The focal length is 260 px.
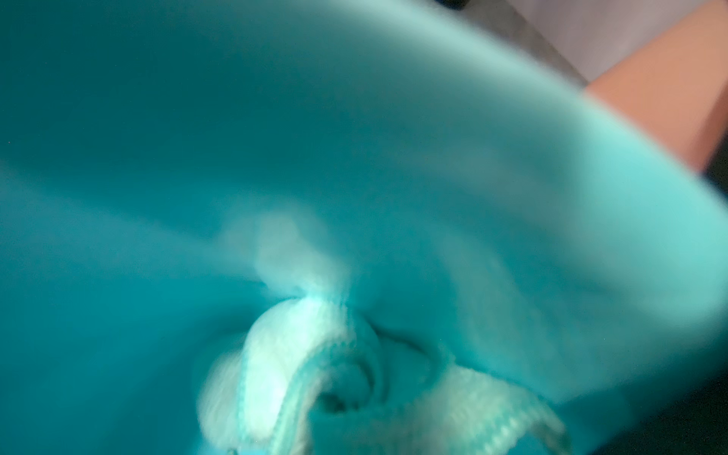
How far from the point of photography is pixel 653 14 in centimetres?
37.0

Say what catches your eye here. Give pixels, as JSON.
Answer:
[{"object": "pale mint cloth", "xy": [283, 355]}]
